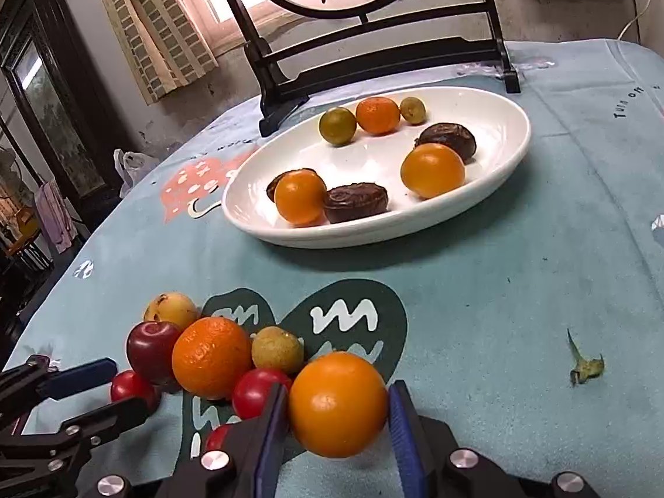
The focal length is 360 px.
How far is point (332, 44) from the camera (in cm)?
92.4
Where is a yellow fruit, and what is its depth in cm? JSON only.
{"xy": [279, 350], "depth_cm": 17.2}
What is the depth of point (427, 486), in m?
0.072
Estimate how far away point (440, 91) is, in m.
0.311
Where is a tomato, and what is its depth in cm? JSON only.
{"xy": [252, 390], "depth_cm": 15.5}
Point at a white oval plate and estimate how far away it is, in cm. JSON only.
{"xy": [499, 126], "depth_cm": 25.2}
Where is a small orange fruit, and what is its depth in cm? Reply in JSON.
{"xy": [431, 171], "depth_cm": 20.4}
